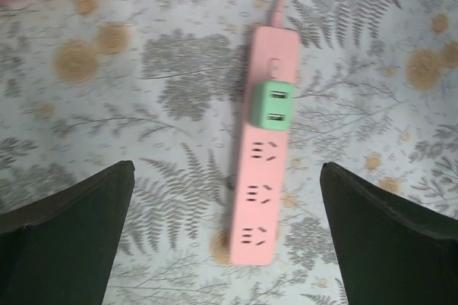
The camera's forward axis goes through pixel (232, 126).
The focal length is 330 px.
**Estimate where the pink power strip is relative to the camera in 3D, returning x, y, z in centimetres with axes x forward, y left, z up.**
(30.6, -4.1, 7.8)

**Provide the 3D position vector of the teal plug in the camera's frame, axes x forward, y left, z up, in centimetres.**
(26.2, -3.2, 2.4)

